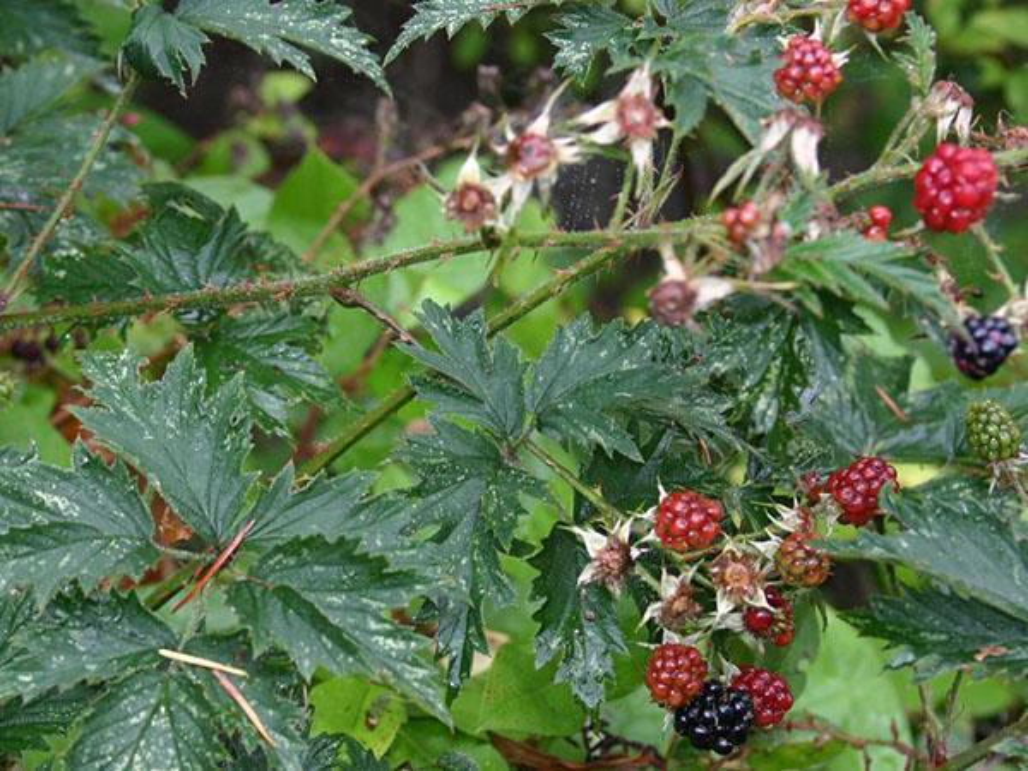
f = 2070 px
grip width for the serrated leaf @ [338, 615]	2.5 centimetres
the unripe red blackberry @ [955, 187] aperture needed	1.6 centimetres
farther from viewpoint the serrated leaf @ [338, 615] vs the green stem @ [492, 328]	the green stem
the ripe black blackberry @ [717, 718] width	1.5 centimetres
